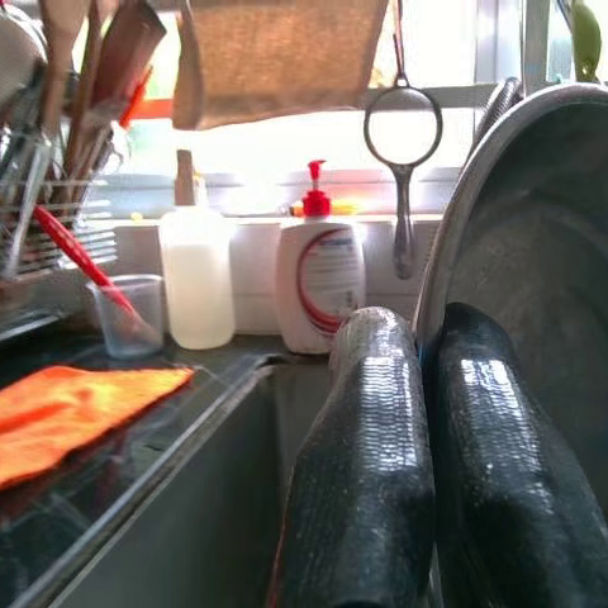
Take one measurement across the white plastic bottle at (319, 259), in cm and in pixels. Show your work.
True size ≈ 18.6 cm
Endpoints: (319, 161), (319, 352)
Size in pixels = 352 - 161 = 191 px
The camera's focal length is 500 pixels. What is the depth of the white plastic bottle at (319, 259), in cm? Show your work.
Distance = focal length * true size / size in pixels = 500 * 18.6 / 191 = 48.7 cm
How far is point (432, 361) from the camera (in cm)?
8.9
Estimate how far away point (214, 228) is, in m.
0.522
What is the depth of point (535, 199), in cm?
16.0
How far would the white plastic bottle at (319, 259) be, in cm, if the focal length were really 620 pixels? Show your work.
Distance = focal length * true size / size in pixels = 620 * 18.6 / 191 = 60.4 cm
